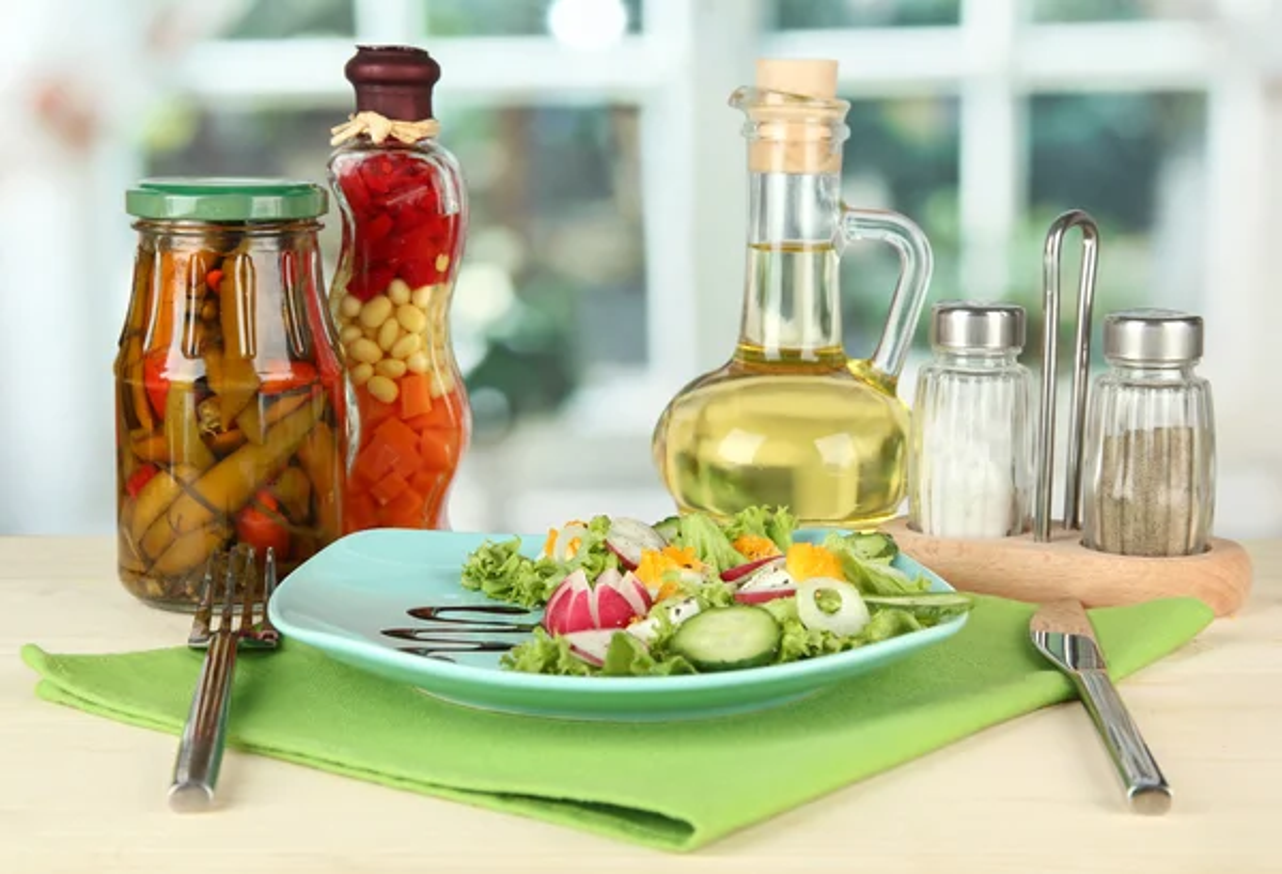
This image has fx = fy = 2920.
Would the metal fork be more than 50cm from the camera in this shot? Reply YES or NO.
YES

How far off is the glass jar of pickled vegetables near 398,295 from whoever took this picture? No need to be exact.
around 117cm

So how far away from us is the green napkin in this picture? No need to be exact.
around 89cm

